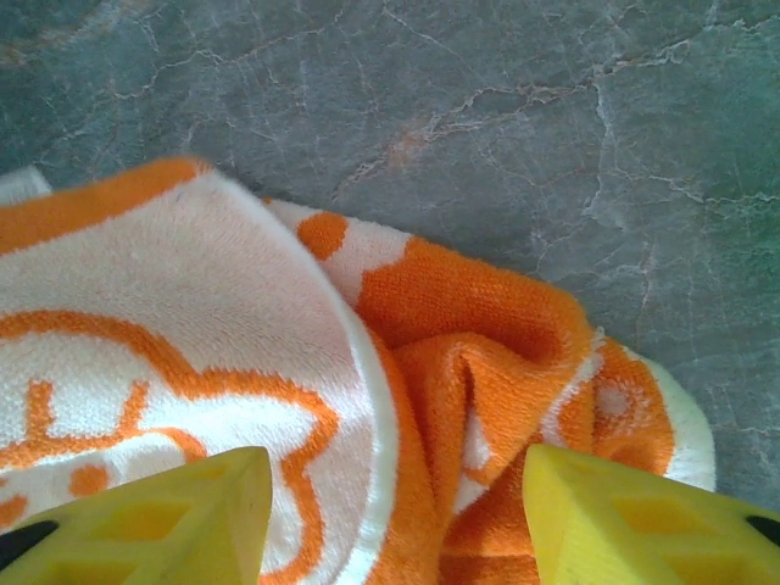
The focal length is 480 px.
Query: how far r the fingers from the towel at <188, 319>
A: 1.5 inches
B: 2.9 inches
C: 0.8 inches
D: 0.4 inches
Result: B
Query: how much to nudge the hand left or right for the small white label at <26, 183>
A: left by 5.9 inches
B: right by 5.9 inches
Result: A
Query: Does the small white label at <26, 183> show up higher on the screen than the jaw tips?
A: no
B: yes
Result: B
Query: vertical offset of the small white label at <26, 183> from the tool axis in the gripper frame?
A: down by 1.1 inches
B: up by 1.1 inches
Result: B
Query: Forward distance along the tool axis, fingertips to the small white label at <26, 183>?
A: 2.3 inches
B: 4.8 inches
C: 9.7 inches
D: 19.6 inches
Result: B
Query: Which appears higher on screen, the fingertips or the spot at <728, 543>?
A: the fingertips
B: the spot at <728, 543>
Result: A
